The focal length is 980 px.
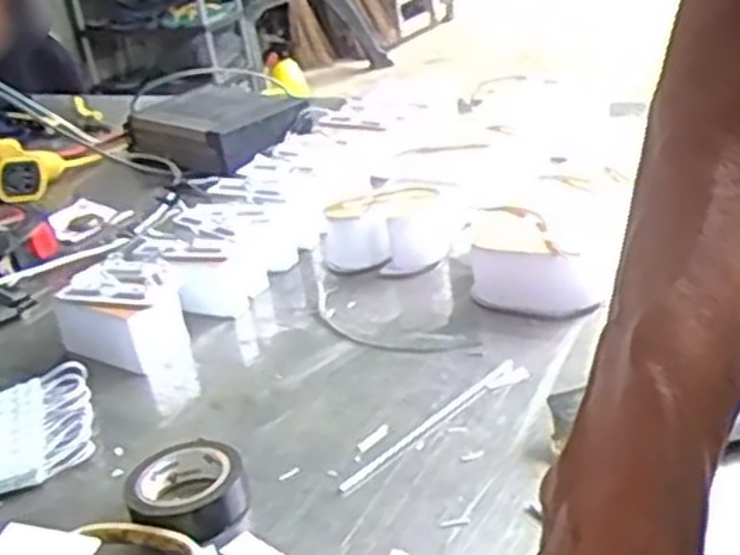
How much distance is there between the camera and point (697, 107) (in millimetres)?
326

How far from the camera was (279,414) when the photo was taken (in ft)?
1.869

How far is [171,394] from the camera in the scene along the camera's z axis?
0.613m

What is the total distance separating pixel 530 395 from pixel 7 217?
0.490m

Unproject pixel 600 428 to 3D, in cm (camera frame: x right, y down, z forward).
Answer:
(6.8, 4.5, 29.3)

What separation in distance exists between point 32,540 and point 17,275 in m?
0.347

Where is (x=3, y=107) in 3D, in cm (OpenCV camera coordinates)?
(-44.4, -20.6, 118.9)

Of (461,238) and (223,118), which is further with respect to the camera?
(223,118)

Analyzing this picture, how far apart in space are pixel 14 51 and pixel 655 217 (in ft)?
8.937

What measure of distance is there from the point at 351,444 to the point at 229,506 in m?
0.079

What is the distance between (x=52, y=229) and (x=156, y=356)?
0.876 feet

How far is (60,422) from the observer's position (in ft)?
1.880

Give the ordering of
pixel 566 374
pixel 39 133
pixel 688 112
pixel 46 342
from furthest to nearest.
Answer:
pixel 39 133, pixel 46 342, pixel 566 374, pixel 688 112

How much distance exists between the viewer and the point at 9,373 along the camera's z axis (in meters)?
0.660

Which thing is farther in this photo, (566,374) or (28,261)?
(28,261)

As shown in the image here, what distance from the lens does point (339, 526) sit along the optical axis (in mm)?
476

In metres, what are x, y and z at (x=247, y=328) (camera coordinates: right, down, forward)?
(-0.084, 0.035, 0.676)

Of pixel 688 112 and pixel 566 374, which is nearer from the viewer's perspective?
pixel 688 112

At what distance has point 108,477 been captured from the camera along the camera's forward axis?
545 millimetres

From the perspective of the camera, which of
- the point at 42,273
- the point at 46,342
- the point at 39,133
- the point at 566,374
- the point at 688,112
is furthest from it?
the point at 39,133

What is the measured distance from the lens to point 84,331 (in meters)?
0.647

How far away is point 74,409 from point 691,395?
0.404 m

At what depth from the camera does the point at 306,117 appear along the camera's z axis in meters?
0.947
